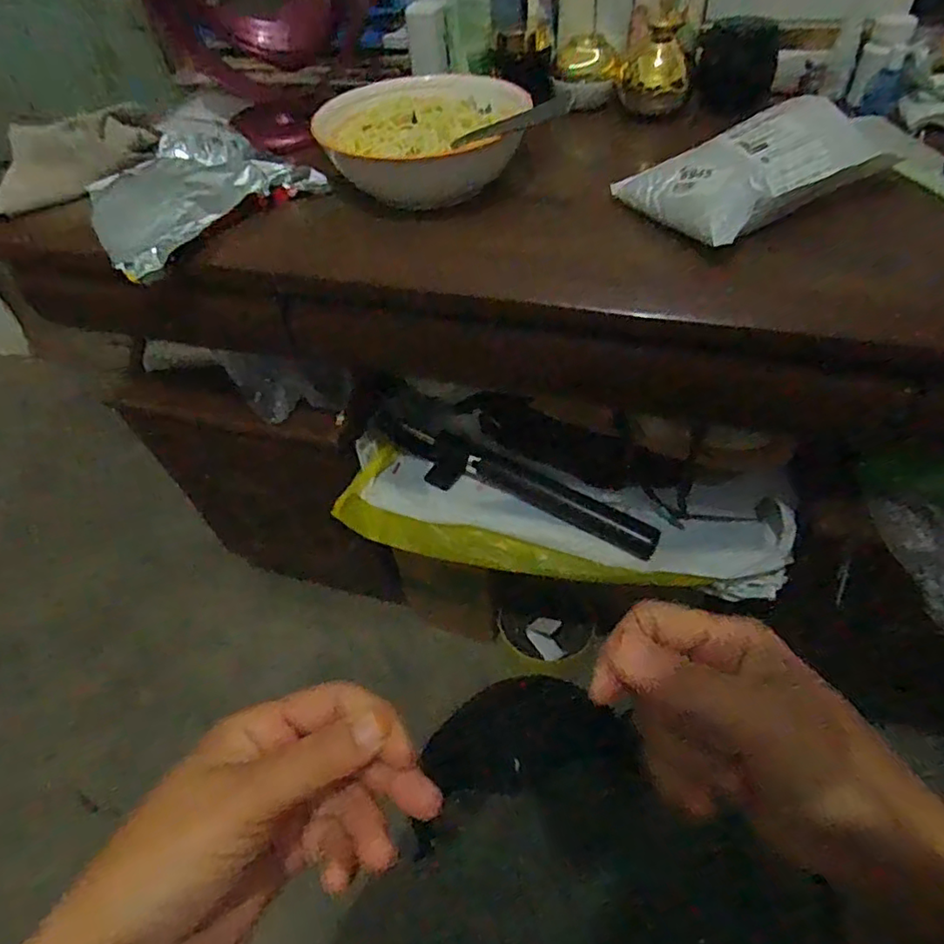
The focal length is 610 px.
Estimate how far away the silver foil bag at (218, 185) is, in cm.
55.2
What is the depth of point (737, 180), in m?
0.432
